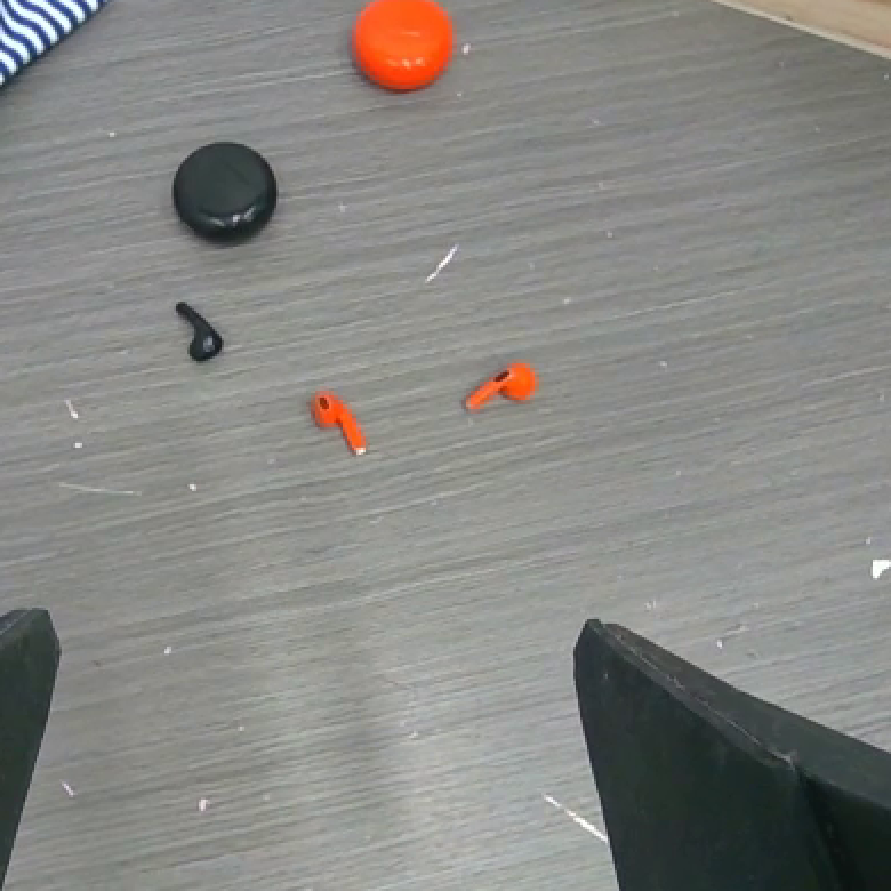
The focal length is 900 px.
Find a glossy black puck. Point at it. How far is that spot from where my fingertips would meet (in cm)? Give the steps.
Where the fingertips would meet: at (311, 633), depth: about 14.9 cm
Glossy black puck: at (225, 186), depth: about 41.1 cm
Forward = object depth - fingertip depth = 41.1 - 14.9 = 26.2 cm
Right of the fingertips: about -4.4 cm
Down from the fingertips: about -17.6 cm
Total distance = sqrt(forward^2 + right^2 + down^2) = sqrt(26.2^2 + (-4.4)^2 + (-17.6)^2) = 31.9 cm
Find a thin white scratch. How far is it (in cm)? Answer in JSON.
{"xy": [549, 800], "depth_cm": 37.0}
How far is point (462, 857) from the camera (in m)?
0.365
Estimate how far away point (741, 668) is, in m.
0.384
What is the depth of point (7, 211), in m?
0.428
